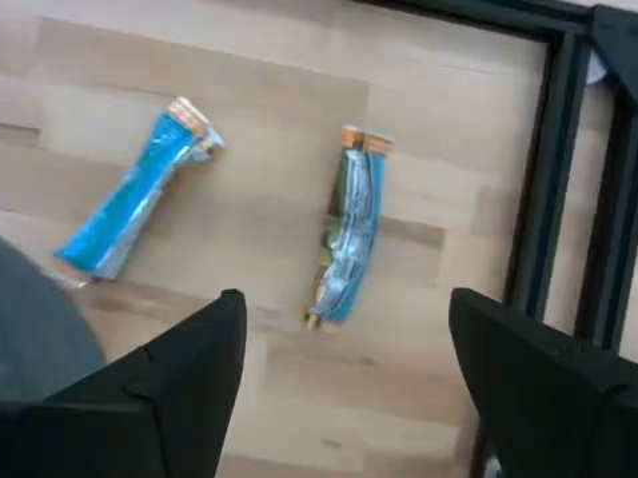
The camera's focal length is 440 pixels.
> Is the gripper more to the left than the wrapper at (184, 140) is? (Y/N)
N
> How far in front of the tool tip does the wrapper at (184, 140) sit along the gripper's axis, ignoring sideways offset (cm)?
17.7 cm
